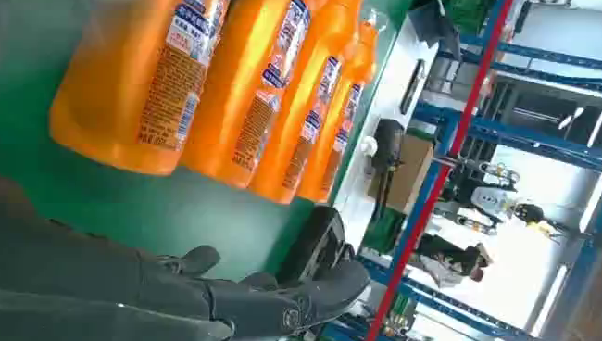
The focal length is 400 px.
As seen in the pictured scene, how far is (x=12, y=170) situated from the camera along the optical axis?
0.770ft

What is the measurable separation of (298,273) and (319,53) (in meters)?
0.437

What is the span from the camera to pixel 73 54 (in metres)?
0.236

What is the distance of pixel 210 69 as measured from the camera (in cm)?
31.6

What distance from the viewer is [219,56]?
0.316 meters

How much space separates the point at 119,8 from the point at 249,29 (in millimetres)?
124

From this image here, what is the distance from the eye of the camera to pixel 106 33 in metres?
0.217

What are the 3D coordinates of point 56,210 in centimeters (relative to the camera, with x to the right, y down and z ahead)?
(-17.8, 2.9, 27.4)

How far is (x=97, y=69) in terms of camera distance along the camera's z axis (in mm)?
217

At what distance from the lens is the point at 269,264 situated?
69.7cm

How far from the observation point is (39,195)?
0.847 ft

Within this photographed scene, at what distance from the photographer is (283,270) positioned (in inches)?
29.48

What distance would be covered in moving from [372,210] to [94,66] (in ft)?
4.123

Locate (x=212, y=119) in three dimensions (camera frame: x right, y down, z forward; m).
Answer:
(-0.071, -0.040, 0.316)

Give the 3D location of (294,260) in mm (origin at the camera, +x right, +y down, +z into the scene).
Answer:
(-13, 169, 747)
